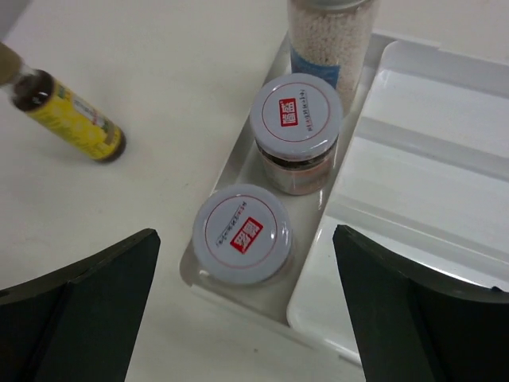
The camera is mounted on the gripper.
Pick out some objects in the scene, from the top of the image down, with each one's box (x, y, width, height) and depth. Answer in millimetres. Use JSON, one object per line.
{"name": "clear grain jar", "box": [288, 0, 93, 115], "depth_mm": 199}
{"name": "white plastic tray", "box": [288, 41, 221, 322], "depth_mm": 275}
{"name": "yellow labeled bottle", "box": [0, 43, 126, 119], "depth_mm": 233}
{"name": "clear grain jar", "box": [250, 73, 93, 122], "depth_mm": 205}
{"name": "clear grain jar", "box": [192, 184, 101, 102], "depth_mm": 189}

